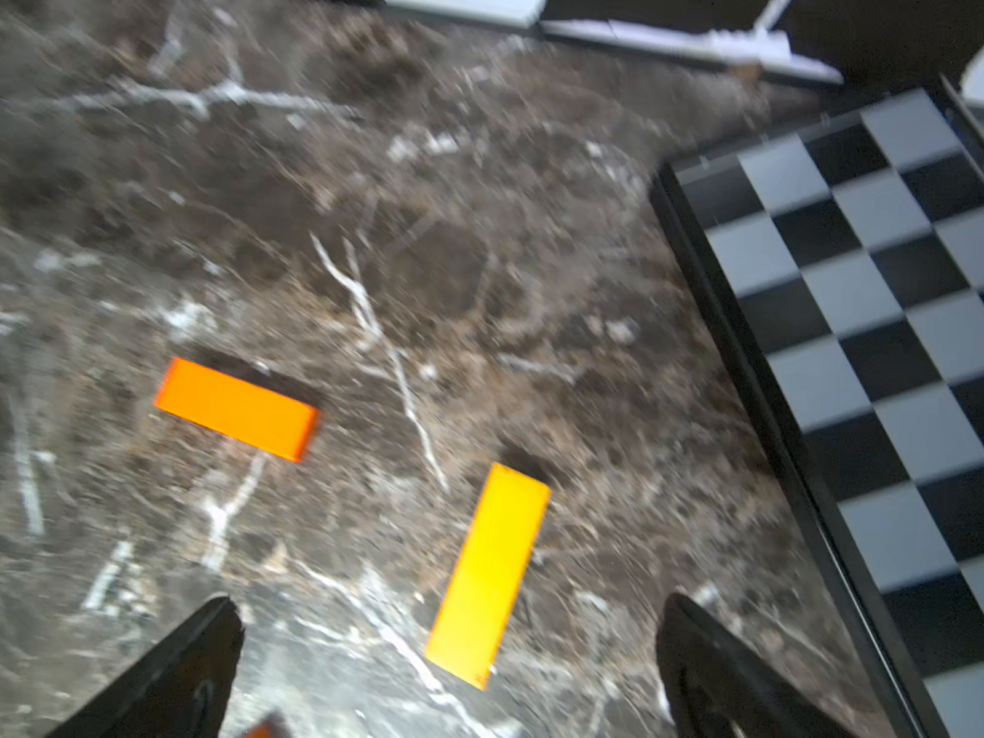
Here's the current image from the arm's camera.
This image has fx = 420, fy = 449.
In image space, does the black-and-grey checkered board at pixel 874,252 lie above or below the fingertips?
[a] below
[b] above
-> b
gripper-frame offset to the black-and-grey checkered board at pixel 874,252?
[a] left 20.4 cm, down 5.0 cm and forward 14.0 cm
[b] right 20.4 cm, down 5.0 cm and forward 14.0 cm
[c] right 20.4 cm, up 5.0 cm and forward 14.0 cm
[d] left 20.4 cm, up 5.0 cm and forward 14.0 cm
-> c
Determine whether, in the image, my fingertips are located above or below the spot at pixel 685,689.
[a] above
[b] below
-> a
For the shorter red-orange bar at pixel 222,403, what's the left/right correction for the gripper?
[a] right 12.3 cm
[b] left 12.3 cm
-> b
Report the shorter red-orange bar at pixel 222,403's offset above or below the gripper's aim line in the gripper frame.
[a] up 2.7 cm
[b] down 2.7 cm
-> b
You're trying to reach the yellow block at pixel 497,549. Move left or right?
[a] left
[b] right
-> b
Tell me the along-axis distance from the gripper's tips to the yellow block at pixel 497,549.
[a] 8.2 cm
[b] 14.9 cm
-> a
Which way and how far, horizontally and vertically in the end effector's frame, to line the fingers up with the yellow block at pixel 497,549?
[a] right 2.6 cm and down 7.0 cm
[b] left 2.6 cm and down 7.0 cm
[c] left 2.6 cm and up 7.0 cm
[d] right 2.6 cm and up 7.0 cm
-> a
